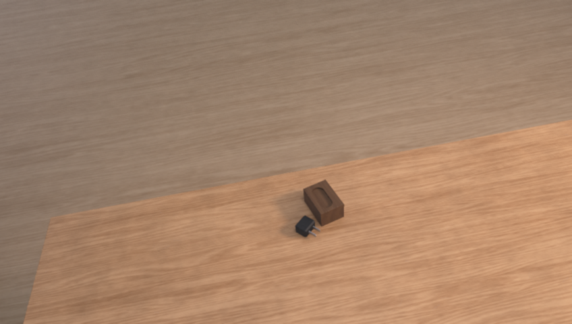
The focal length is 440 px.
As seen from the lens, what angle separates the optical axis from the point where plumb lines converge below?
45°

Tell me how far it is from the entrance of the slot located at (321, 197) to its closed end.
0.2 inches

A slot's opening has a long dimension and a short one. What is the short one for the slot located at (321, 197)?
0.9 inches

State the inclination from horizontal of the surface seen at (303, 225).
2°

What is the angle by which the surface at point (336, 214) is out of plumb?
0°

